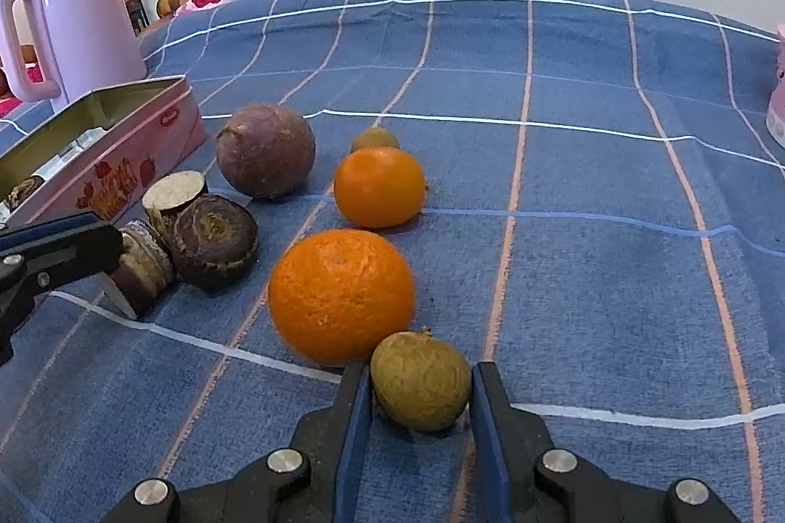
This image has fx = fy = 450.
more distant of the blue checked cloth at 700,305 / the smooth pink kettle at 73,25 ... The smooth pink kettle.
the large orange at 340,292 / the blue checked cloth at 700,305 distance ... 0.13 metres.
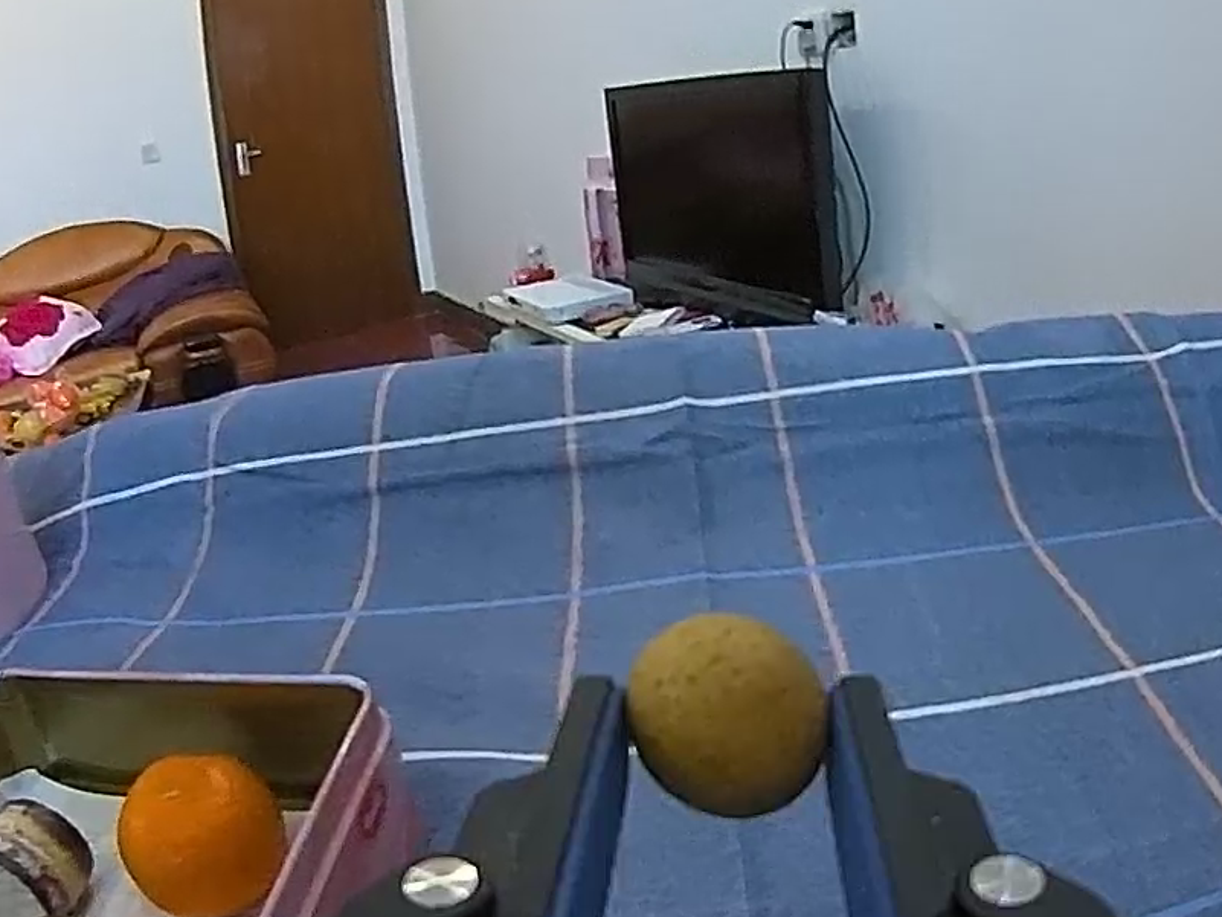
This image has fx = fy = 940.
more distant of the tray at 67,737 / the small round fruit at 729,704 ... The tray.
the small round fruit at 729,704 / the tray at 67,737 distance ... 0.25 metres.
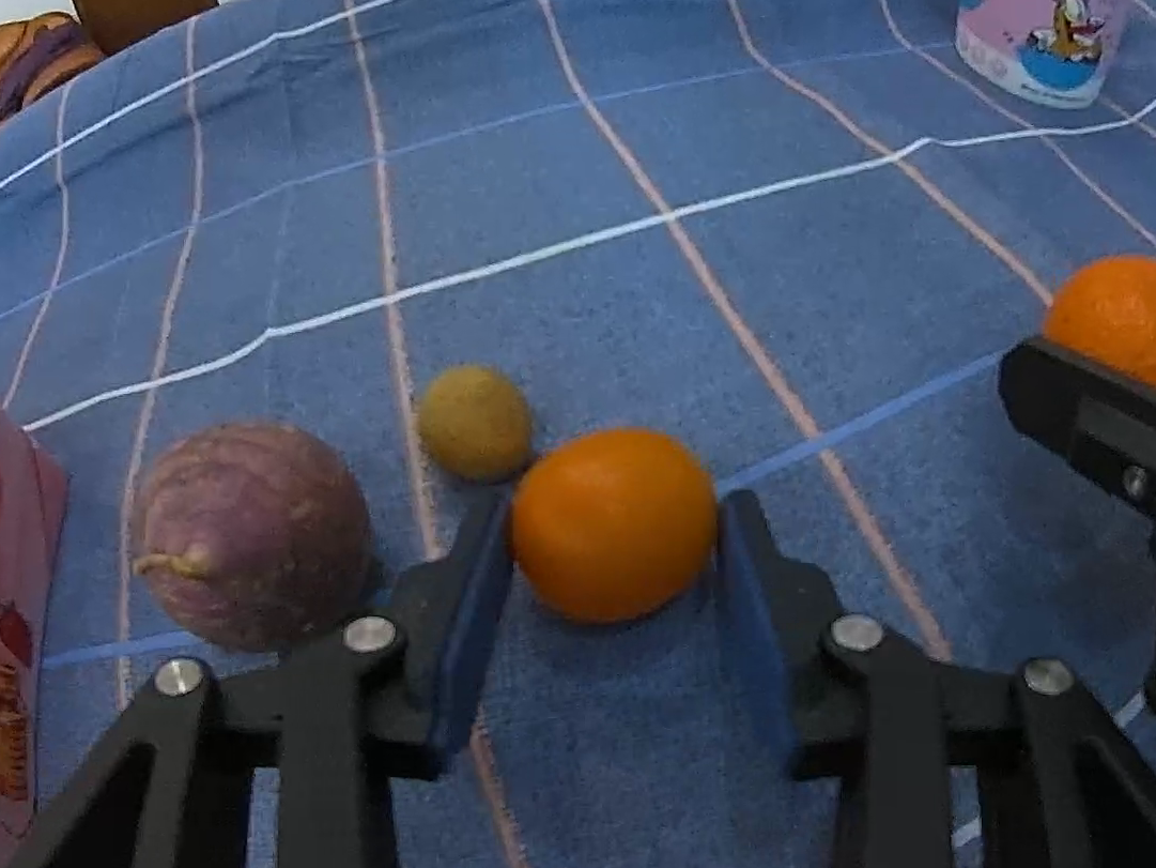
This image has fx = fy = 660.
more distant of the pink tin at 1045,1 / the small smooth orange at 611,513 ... The pink tin.
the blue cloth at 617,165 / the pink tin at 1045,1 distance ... 0.21 metres.
